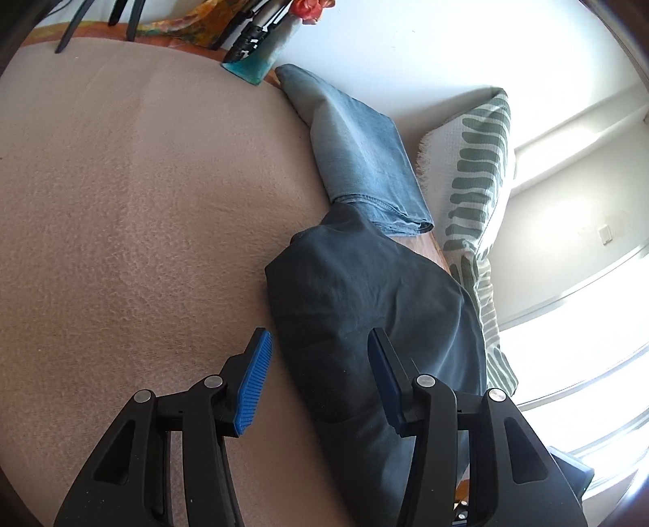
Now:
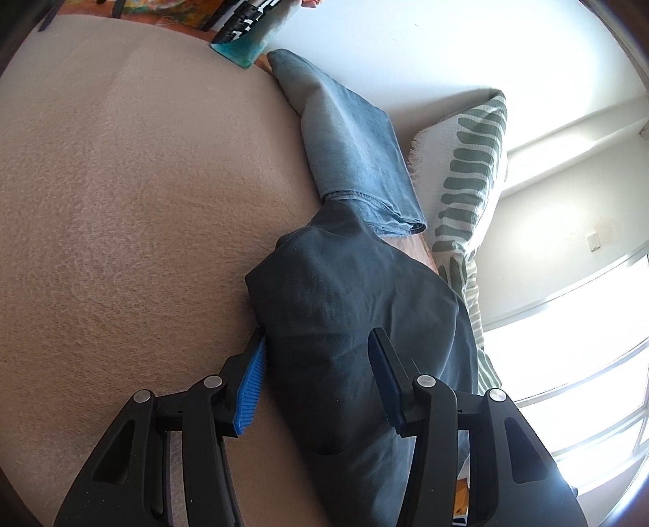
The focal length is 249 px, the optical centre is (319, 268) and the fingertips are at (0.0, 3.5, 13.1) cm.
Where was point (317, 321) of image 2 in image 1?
[324, 303]
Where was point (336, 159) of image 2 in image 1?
[342, 166]
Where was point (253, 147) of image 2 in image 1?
[268, 158]
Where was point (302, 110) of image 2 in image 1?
[311, 122]
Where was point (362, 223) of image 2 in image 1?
[367, 222]
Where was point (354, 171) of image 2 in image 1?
[359, 176]
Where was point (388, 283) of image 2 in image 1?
[393, 275]
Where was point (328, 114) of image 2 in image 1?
[334, 124]
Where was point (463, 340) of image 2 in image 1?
[469, 330]
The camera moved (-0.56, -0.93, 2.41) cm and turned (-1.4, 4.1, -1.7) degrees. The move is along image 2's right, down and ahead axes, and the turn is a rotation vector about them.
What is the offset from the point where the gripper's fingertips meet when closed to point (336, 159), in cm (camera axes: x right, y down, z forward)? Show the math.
Match in image 1: (342, 166)
Lens distortion: small
Corrected for the turn = (342, 166) rotated by (1.4, -4.1, 1.7) degrees = (327, 160)
Shift in x = 327 - 336 = -9 px, too small to triangulate
Depth by eye ≈ 21.6 cm
Right of the camera ≈ 1.5 cm
Down from the camera ≈ -10.1 cm
From the fingertips = (right, down, depth) - fingertips = (1.5, -10.1, 21.6) - (0.0, 3.5, 13.1) = (1.5, -13.6, 8.5) cm
If I closed now, would that point be between the fingertips? no
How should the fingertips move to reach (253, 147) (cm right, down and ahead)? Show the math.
Match in image 1: (268, 158)
Lens distortion: too large to triangulate
Depth by eye ≈ 17.7 cm
Right of the camera ≈ -5.3 cm
Down from the camera ≈ -9.6 cm
From the fingertips = (right, down, depth) - fingertips = (-5.3, -9.6, 17.7) - (0.0, 3.5, 13.1) = (-5.3, -13.1, 4.6) cm
If I closed now, would that point be between the fingertips? no
